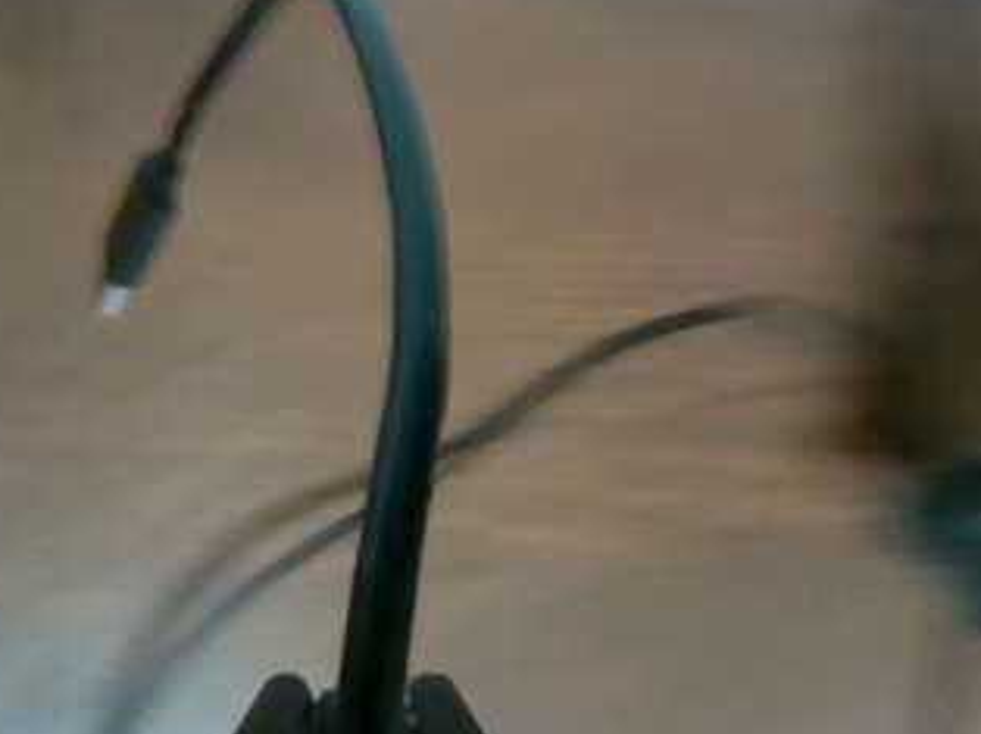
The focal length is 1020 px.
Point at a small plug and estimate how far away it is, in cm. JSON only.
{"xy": [148, 210], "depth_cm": 32.2}
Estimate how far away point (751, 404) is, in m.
0.40
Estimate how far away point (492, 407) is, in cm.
36.0
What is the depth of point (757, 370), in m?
0.40
